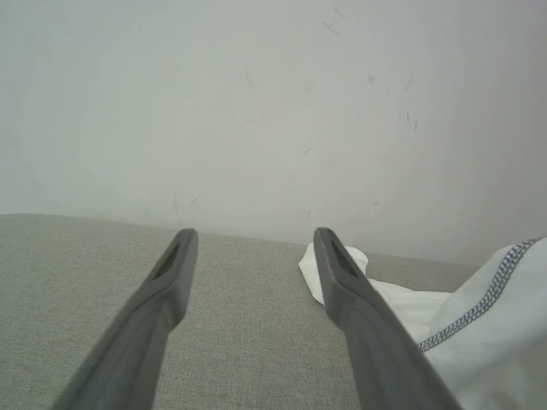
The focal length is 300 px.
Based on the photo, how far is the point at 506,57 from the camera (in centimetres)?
47.7

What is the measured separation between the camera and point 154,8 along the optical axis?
44.4 centimetres

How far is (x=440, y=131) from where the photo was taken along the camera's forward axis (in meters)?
0.53

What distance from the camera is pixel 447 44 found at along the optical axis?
46.9 centimetres

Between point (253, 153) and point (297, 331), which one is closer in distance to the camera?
point (297, 331)

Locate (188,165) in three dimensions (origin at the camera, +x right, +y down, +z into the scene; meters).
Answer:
(-0.159, -0.073, 0.553)

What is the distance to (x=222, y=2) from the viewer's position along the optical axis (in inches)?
17.42

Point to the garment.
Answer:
(535, 310)

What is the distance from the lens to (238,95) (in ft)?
1.64

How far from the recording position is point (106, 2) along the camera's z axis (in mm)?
439

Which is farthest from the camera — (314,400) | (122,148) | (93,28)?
(122,148)

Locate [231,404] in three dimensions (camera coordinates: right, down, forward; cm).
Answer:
(-3.0, 14.1, 21.3)

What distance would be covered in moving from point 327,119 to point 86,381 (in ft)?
1.68

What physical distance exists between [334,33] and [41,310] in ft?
1.69

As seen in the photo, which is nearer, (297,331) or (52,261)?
(297,331)

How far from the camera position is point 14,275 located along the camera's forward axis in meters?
0.30

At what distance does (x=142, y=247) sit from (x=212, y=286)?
0.12 metres

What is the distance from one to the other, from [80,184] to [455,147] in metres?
0.70
